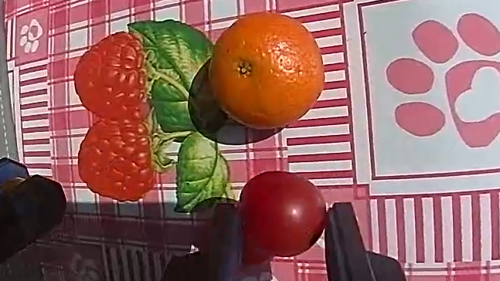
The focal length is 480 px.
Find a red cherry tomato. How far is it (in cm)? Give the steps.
Location: (283, 214)
Opposite edges: (278, 170), (287, 258)
Apparent size = sqrt((287 - 278)^2 + (258 - 170)^2) = 88 px
True size: about 2.3 cm
Depth = focal length * true size / apparent size = 480 * 2.3 / 88 = 12.5 cm
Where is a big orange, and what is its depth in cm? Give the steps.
Location: (267, 69)
Opposite edges: (225, 30), (307, 112)
Apparent size = sqrt((307 - 225)^2 + (112 - 30)^2) = 116 px
True size: about 3.8 cm
Depth = focal length * true size / apparent size = 480 * 3.8 / 116 = 15.7 cm
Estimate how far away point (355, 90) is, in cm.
16.8
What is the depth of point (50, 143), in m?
0.223
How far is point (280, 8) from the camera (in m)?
0.181
